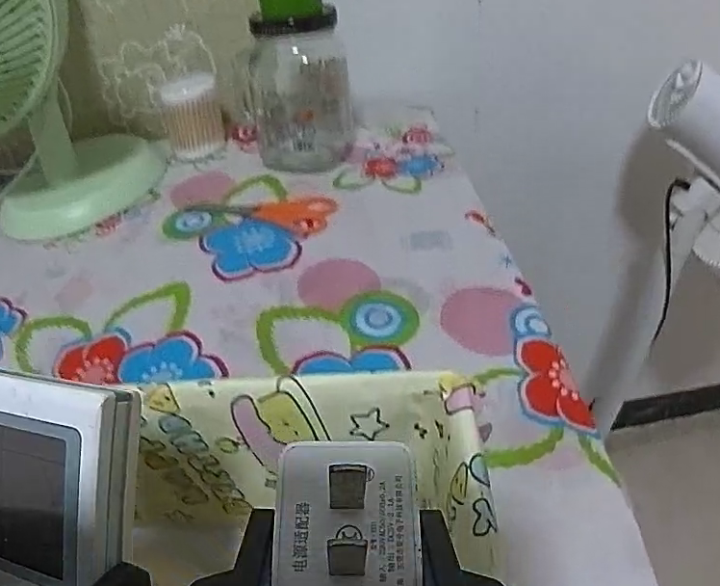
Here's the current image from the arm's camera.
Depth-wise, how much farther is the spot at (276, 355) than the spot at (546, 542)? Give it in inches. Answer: 3.9 inches
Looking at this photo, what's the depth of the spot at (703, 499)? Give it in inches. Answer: 39.2 inches
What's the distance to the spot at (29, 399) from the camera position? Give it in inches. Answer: 4.6 inches
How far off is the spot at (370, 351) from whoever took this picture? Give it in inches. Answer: 13.4 inches
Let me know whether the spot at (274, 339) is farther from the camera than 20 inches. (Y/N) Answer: N
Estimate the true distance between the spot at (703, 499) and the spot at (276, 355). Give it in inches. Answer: 41.5 inches
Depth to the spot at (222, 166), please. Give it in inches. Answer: 21.1 inches
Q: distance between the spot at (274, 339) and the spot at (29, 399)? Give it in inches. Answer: 9.3 inches
